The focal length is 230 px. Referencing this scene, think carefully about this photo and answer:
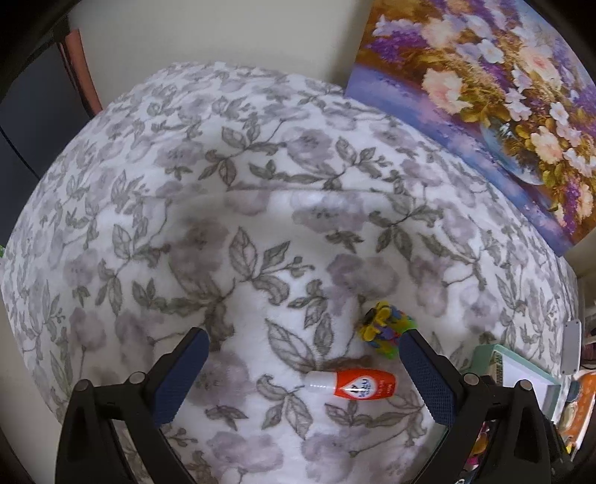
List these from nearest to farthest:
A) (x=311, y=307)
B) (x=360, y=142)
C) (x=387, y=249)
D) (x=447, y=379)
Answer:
(x=447, y=379) → (x=311, y=307) → (x=387, y=249) → (x=360, y=142)

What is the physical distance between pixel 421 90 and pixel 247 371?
16.70 inches

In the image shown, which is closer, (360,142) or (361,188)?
(361,188)

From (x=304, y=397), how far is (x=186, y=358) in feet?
0.394

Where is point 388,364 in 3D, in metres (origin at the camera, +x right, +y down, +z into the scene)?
(0.077, 0.091, 0.179)

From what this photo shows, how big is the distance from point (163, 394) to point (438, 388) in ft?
0.334

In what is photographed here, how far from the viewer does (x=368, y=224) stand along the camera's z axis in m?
0.223

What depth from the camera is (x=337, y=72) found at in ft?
1.060

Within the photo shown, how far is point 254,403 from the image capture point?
0.159 metres

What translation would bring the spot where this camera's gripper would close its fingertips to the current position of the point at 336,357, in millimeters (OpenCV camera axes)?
(30, 45, 48)

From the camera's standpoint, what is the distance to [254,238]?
206mm

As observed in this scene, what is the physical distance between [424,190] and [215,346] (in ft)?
0.938

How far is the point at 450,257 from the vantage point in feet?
0.716

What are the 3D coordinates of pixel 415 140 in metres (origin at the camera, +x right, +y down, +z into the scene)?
(0.174, -0.188, 0.286)

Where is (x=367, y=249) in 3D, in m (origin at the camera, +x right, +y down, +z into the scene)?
(0.063, -0.012, 0.214)

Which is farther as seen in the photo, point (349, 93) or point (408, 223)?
point (349, 93)

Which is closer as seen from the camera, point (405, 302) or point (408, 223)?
point (405, 302)

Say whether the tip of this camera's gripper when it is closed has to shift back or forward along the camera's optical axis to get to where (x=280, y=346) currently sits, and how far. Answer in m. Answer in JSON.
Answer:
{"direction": "forward", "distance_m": 0.047}

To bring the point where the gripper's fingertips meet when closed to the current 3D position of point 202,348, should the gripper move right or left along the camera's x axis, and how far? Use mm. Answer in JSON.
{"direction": "left", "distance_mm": 48}

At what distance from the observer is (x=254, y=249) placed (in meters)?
0.202

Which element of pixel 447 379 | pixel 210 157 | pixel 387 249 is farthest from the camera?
pixel 210 157

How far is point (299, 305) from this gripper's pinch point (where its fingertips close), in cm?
6.0

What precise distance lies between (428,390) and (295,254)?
15.7 cm

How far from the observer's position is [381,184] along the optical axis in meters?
0.243

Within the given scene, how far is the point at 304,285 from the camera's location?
0.196 meters

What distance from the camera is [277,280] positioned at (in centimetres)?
19.5

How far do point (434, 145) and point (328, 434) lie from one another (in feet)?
1.348
